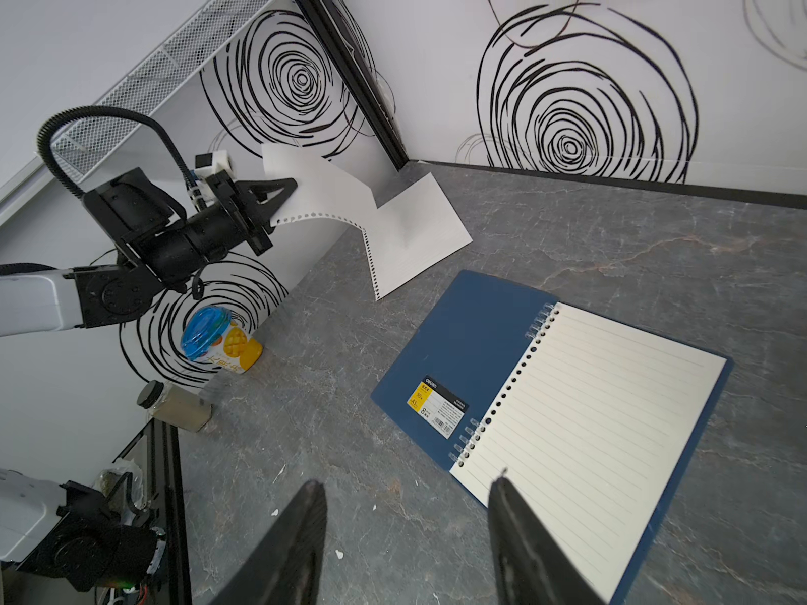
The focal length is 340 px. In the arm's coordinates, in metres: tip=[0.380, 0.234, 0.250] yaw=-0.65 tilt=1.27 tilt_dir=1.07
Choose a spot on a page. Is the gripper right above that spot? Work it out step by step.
Page: pixel (596, 408)
Where the gripper would land: (556, 595)
Error right in the picture ≈ 0.070 m
Error up in the picture ≈ 0.117 m
Picture right, in the arm's axes = (cos(yaw), sin(yaw)) = (cos(-0.65), sin(-0.65)) = (0.796, -0.605)
Picture up, in the arm's axes = (-sin(yaw), cos(yaw)) = (0.605, 0.796)
Move = error right × picture right + error up × picture up = 0.070 × (0.796, -0.605) + 0.117 × (0.605, 0.796) = (0.127, 0.051) m
New position = tip + move = (0.380, 0.234) + (0.127, 0.051) = (0.507, 0.285) m
Distance to move = √(0.127² + 0.051²) = 0.137 m
Lined up (within 0.02 m)? 0.137 ≥ 0.02, so no
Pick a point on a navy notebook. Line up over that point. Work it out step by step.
Navy notebook: pixel (532, 391)
Where the gripper would land: (556, 595)
Error right in the picture ≈ 0.021 m, ignoring height (the point only appears left of the landing spot because of the viewpoint)
Error up in the picture ≈ 0.147 m
Picture right, in the arm's axes = (cos(yaw), sin(yaw)) = (cos(-0.65), sin(-0.65)) = (0.796, -0.605)
Picture up, in the arm's axes = (-sin(yaw), cos(yaw)) = (0.605, 0.796)
Move = error right × picture right + error up × picture up = 0.021 × (0.796, -0.605) + 0.147 × (0.605, 0.796) = (0.106, 0.104) m
New position = tip + move = (0.380, 0.234) + (0.106, 0.104) = (0.486, 0.338) m
Distance to move = √(0.106² + 0.104²) = 0.148 m
Lined up before moving (within 0.02 m)? 0.148 ≥ 0.02, so no
